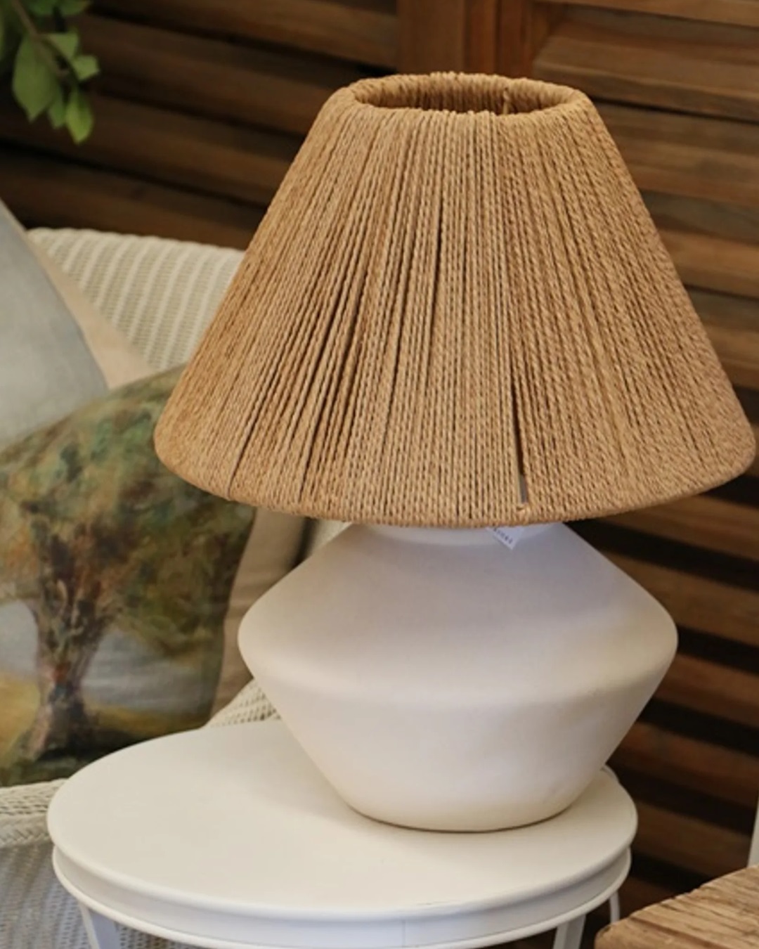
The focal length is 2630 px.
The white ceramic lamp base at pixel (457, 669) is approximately 1.0 ft in width.
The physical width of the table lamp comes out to 1.4 ft.
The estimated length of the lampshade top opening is 0.6 ft.
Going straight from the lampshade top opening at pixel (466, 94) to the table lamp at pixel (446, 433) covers 1.0 ft.
